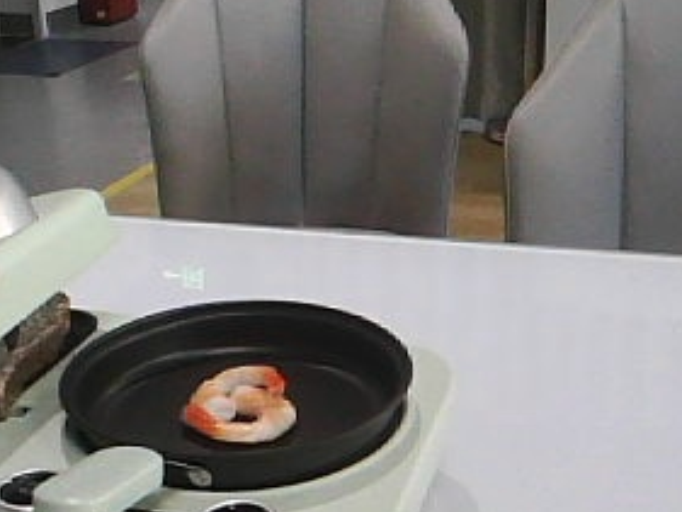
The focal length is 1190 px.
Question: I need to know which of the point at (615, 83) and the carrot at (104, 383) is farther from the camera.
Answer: no carrot in view

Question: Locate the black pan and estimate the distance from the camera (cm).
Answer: (341, 370), 60.0 centimetres

